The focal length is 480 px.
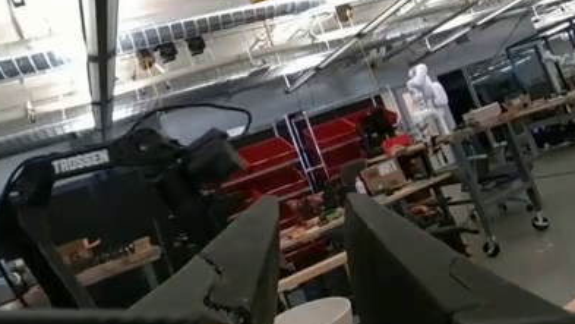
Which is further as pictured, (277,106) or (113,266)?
(277,106)

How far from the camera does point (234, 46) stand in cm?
495.8

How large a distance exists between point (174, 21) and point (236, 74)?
1239 mm

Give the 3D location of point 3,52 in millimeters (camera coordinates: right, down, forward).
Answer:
(-2168, -835, 3430)

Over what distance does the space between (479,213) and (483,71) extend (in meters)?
2.45

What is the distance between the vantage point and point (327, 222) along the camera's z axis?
3379 millimetres

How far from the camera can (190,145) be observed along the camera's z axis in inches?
28.27

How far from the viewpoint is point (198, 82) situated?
4904 millimetres

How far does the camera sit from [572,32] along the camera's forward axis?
564.5 centimetres

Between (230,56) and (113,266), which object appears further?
(230,56)

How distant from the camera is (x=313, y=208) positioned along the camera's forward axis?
364.4 centimetres

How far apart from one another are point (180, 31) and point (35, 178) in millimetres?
3406

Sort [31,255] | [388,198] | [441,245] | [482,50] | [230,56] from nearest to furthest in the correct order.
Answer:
[441,245], [31,255], [388,198], [230,56], [482,50]

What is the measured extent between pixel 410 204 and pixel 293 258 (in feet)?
3.10

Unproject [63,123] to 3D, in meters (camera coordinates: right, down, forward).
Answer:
(-2.223, -0.377, 4.547)

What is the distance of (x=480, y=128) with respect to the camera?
373.3 centimetres

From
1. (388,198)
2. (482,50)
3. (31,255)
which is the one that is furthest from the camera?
(482,50)

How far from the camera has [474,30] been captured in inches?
218.14

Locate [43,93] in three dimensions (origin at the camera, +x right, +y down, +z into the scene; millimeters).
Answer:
(-2289, -642, 4258)

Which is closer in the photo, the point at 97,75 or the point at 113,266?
the point at 113,266

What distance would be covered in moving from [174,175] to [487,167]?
449.6 cm

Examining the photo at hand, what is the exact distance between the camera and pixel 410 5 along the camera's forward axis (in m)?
5.36

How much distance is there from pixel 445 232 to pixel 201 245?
2356mm
